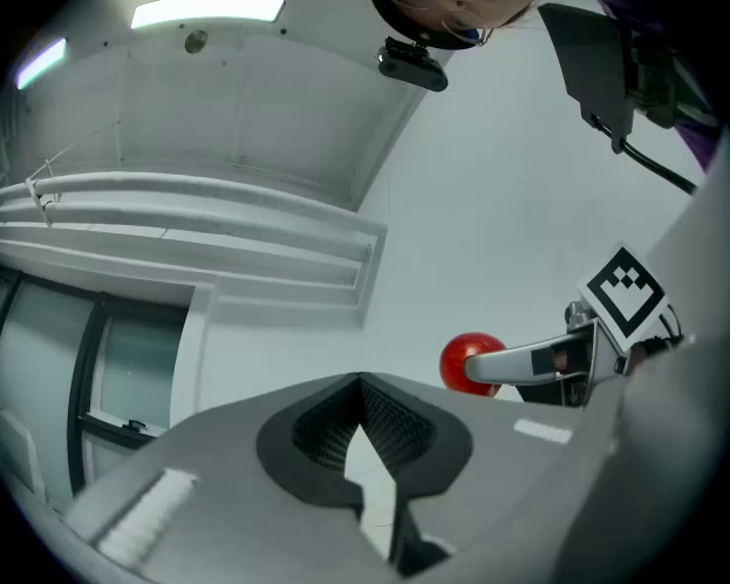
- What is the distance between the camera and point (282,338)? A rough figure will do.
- 0.89 meters
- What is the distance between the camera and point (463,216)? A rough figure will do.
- 0.62 meters
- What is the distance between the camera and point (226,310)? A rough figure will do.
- 0.80 meters
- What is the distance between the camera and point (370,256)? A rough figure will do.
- 1.16 meters
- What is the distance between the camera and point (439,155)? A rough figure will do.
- 0.74 meters
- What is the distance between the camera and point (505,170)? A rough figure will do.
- 0.45 meters
